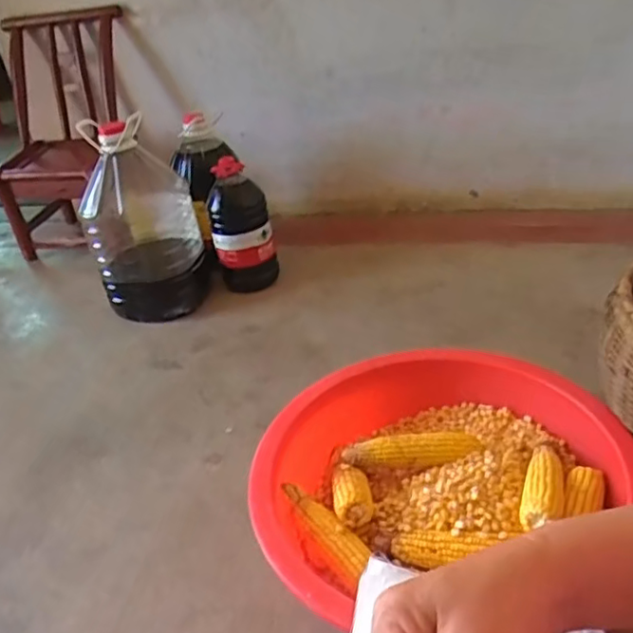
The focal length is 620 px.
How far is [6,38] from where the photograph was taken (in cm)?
180.4

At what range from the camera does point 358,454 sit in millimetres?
918

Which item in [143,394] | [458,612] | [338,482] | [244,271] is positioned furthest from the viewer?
[244,271]

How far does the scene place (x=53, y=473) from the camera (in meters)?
1.123

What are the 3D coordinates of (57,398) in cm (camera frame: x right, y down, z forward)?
(-55.0, 17.3, 131.1)

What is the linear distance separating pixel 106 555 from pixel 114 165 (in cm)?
84.1

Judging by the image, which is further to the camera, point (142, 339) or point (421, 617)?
point (142, 339)

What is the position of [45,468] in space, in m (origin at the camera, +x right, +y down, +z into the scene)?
(-0.499, 0.279, 1.136)

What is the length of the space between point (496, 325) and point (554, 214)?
1.969 feet

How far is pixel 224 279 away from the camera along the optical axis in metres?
1.639

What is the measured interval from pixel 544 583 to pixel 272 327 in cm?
115.5

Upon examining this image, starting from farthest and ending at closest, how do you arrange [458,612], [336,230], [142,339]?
[336,230], [142,339], [458,612]

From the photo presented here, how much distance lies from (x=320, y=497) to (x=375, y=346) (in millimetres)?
474

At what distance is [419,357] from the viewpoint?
1045 millimetres

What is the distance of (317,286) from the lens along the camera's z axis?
1.532 meters

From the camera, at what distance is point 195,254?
1572 millimetres

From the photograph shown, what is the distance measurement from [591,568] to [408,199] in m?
1.709

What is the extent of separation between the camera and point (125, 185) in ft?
4.908

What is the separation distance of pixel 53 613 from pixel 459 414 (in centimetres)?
69.1

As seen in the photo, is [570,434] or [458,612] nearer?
[458,612]

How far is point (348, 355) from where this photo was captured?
1360mm

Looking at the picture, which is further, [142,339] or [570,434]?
[142,339]

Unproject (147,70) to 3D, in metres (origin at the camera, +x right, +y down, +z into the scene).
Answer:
(-0.475, -0.692, 1.739)
